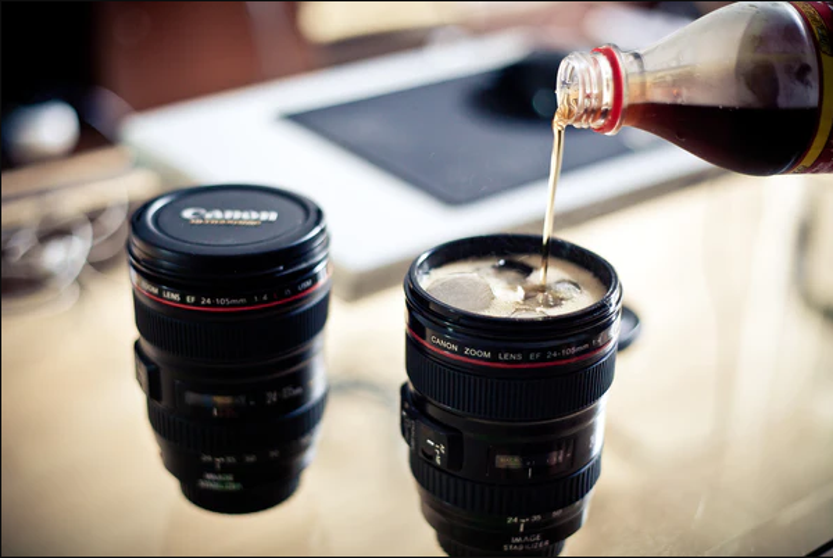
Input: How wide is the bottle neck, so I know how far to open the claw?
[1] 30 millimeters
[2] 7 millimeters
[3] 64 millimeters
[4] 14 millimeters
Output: [1] 30 millimeters
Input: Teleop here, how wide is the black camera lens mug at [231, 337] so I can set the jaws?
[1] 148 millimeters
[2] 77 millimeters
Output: [2] 77 millimeters
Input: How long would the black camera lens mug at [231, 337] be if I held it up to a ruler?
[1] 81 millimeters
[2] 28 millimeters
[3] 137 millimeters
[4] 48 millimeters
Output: [3] 137 millimeters
